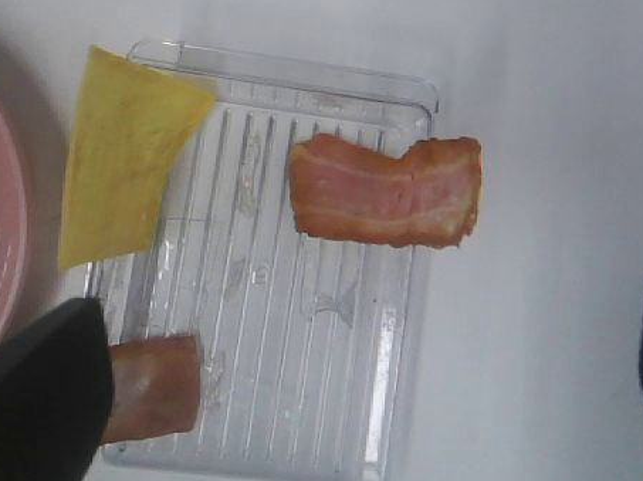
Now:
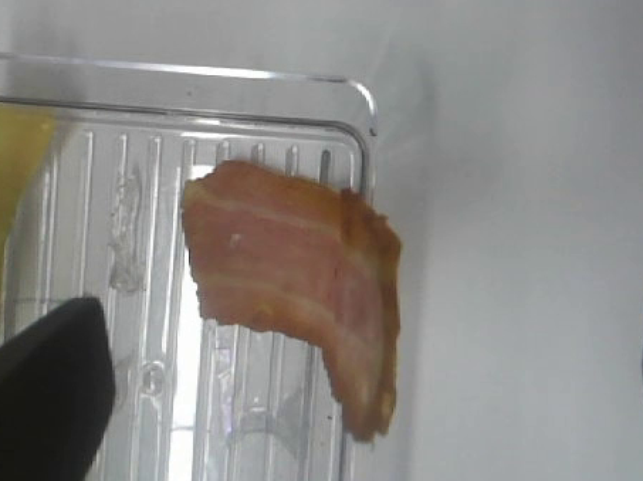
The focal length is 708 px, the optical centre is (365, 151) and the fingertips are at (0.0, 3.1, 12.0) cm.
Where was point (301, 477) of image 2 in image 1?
[354, 338]
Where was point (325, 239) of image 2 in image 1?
[384, 183]
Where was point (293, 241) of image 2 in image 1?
[361, 186]
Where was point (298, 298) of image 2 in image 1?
[365, 220]
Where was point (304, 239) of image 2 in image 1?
[369, 184]
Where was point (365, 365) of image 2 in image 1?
[449, 214]
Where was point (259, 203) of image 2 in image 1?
[339, 161]
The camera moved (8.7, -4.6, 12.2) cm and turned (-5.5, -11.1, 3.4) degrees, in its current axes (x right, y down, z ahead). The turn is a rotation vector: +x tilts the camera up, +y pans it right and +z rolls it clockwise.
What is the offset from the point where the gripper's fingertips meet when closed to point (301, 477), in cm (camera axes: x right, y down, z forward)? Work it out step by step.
Match in image 1: (354, 338)
Lens distortion: small
Without the rotation = (354, 338) rotated by (5.5, 11.1, -3.4) degrees = (501, 266)
Shift in y = 266 - 477 = -211 px
Pixels from centre = 266 - 151 = 115 px
Depth = (focal length · move down - pixels from centre · move ahead) / shift = (708 · (-4.6) - 115 · 12.2) / (-211) = (-3256.8 - 1403) / (-211) = -4659.8 / (-211) = 22.1 cm
Right of the camera = (x - centre x) · depth / focal length = (301 - 365) · 22.1 / 708 = -2.0 cm
Down from the camera = (y - centre y) · depth / focal length = (477 - 151) · 22.1 / 708 = 10.2 cm
From the fingertips = (right, down, depth) - fingertips = (-2.0, 10.2, 22.1) - (0.0, 3.1, 12.0) = (-2.0, 7.1, 10.1) cm
Would closing now pinch that exact spot? no
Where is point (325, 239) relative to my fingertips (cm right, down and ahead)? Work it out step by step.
Match in image 1: (384, 183)
Lens distortion: small
Without the rotation = (384, 183) rotated by (5.5, 11.1, -3.4) degrees = (524, 109)
Shift in x = 524 - 325 = 199 px
Pixels from centre = 524 - 365 = 159 px
Depth = (focal length · move right - pixels from centre · move ahead) / shift = (708 · 8.7 - 159 · 12.2) / 199 = (6159.6 - 1939.8) / 199 = 4219.8 / 199 = 21.2 cm
Right of the camera = (x - centre x) · depth / focal length = (325 - 365) · 21.2 / 708 = -1.2 cm
Down from the camera = (y - centre y) · depth / focal length = (239 - 151) · 21.2 / 708 = 2.6 cm
From the fingertips = (right, down, depth) - fingertips = (-1.2, 2.6, 21.2) - (0.0, 3.1, 12.0) = (-1.2, -0.5, 9.2) cm
Would closing now pinch that exact spot? no
